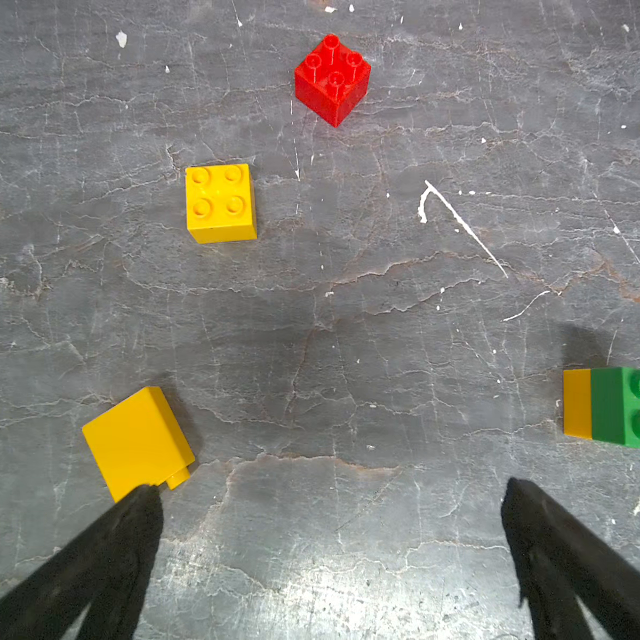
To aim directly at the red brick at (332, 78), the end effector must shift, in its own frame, up.
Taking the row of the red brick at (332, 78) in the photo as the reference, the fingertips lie below it.
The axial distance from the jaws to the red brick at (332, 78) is 0.164 meters.
